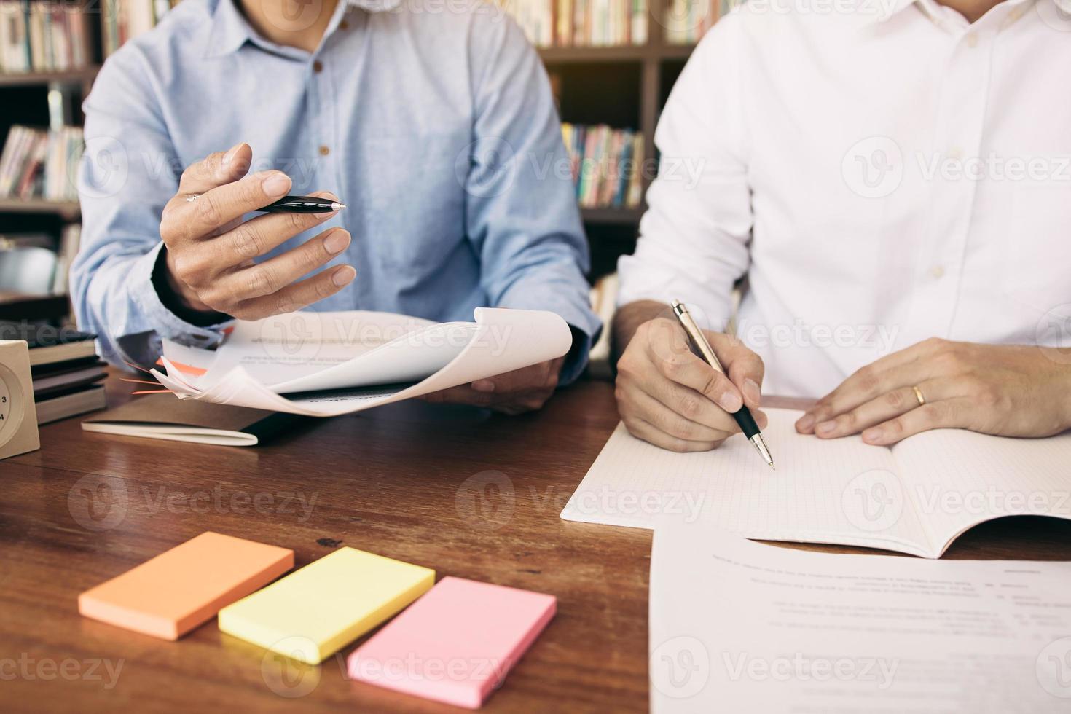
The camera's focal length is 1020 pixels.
Prompt: How far does the orange sticky note pad at pixel (186, 586) lie from the point of view of this shot? Report lengths in cm. Roughly is fine. Answer in a sentence.
Response: The orange sticky note pad at pixel (186, 586) sits 52 centimeters from the camera.

Prompt: How far does the curled page at pixel (371, 362) lie from the point of view of this shot? Report lengths in cm. Roughly is fine. Answer in a sentence.
Response: The curled page at pixel (371, 362) sits 61 centimeters from the camera.

Prompt: How far does the spot at (734, 387) lie from the point of view of this shot? Report lengths in cm. Roughly is fine. Answer in a sentence.
Response: The spot at (734, 387) sits 71 centimeters from the camera.

